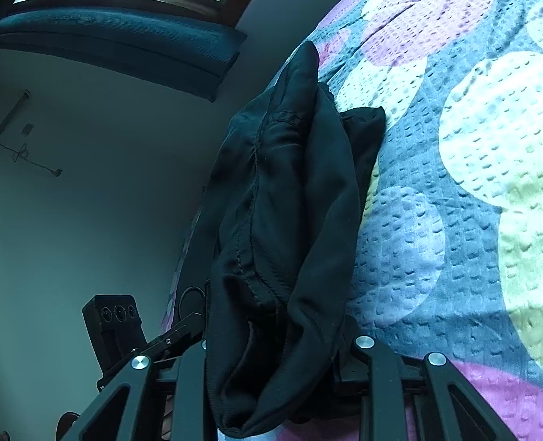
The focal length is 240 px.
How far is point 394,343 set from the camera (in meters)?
0.098

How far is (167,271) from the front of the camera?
1.145 metres

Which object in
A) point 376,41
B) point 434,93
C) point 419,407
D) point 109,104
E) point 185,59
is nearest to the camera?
point 419,407

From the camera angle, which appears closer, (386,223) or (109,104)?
(386,223)

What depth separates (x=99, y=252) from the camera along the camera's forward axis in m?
1.029

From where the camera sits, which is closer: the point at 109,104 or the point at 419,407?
the point at 419,407

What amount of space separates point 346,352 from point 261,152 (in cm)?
10.2

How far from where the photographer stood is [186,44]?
1.839 feet

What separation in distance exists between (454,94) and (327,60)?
8.73 inches

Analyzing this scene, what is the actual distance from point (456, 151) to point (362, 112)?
8.8 centimetres

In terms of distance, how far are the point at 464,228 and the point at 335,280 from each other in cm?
6.6

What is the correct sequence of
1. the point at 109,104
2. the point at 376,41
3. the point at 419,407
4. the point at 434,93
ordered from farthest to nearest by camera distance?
1. the point at 109,104
2. the point at 376,41
3. the point at 434,93
4. the point at 419,407

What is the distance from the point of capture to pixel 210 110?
0.959 meters

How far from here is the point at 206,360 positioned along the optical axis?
78mm

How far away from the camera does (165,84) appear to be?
2.263 ft

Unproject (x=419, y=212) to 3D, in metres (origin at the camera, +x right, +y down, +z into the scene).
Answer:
(0.077, -0.005, 0.112)

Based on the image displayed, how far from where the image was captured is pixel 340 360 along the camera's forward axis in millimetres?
76

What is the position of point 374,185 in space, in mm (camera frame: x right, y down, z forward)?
(67, -24, 151)

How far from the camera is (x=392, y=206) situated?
0.131m

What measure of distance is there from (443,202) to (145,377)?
14.8 centimetres

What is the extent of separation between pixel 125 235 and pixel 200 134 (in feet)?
2.077

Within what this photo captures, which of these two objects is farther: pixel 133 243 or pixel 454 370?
pixel 133 243

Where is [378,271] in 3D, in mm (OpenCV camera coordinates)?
(59, 28, 126)
